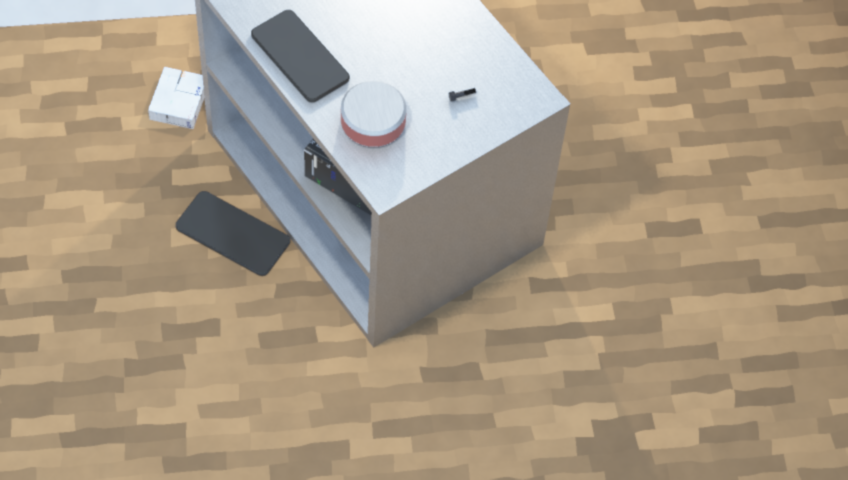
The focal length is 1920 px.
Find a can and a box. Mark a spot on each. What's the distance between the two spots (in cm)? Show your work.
Can: at (373, 113), depth ≈ 246.9 cm
Box: at (177, 98), depth ≈ 292.4 cm
Gap across the image ≈ 31.4 cm
Depth gap = 292.4 − 246.9 = 45.5 cm
Distance = √(gap across the image² + depth gap²) = √(31.4² + 45.5²) = 55.3 cm
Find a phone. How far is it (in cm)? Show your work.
Position in the image: (300, 55)
Edges: (282, 71), (318, 39)
Apparent size = √((318 − 282)² + (71 − 39)²) = 48 px
Real size ≈ 6.7 cm
Depth = focal length × real size / apparent size = 1920 × 6.7 / 48 = 268.0 cm
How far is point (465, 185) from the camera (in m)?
2.525
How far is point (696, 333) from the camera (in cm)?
279.0
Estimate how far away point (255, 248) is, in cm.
282.0
